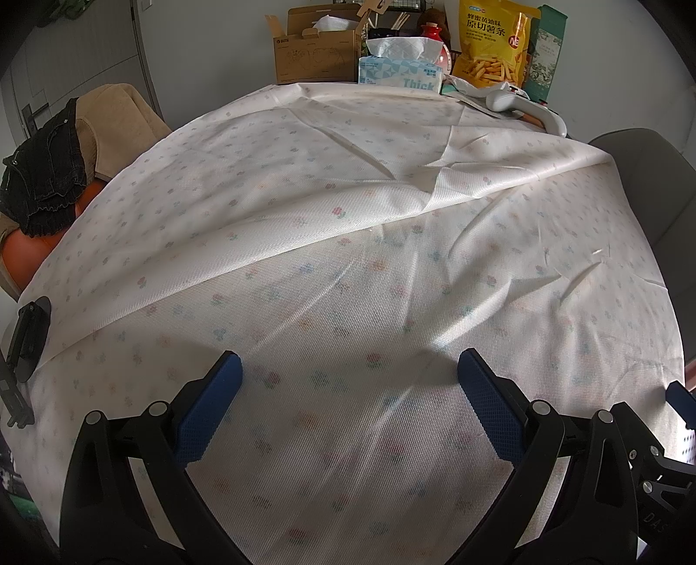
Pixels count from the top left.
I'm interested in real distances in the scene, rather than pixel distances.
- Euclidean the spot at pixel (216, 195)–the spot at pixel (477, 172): 21 centimeters.
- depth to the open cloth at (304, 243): 15 centimeters.
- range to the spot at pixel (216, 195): 19 centimeters.
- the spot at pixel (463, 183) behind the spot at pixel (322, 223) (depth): 3 centimeters.
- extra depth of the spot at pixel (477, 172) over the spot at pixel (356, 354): 7 centimeters.
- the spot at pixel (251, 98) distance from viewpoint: 31 centimeters.
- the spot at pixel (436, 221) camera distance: 17 centimeters.
